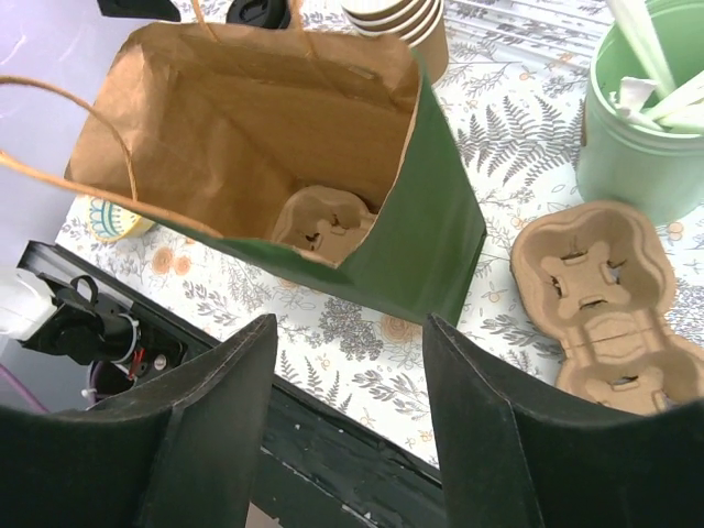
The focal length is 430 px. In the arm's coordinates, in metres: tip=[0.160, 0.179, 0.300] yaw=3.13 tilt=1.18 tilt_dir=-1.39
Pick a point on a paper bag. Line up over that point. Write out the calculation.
Paper bag: at (216, 121)
Spot straight below the gripper: (478, 364)
Error right in the image ≈ -0.168 m
Error up in the image ≈ 0.188 m
Image right, in the arm's axes = (cos(yaw), sin(yaw)) = (cos(3.13), sin(3.13)) = (-1.000, 0.012)
Image up, in the arm's axes = (-sin(yaw), cos(yaw)) = (-0.012, -1.000)
Move = error right × image right + error up × image up = -0.168 × (-1.000, 0.012) + 0.188 × (-0.012, -1.000) = (0.166, -0.190) m
New position = tip + move = (0.160, 0.179) + (0.166, -0.190) = (0.326, -0.011) m
Length of the move = √(0.166² + (-0.190)²) = 0.252 m
Lined up already (within 0.02 m)? 0.252 ≥ 0.02, so no
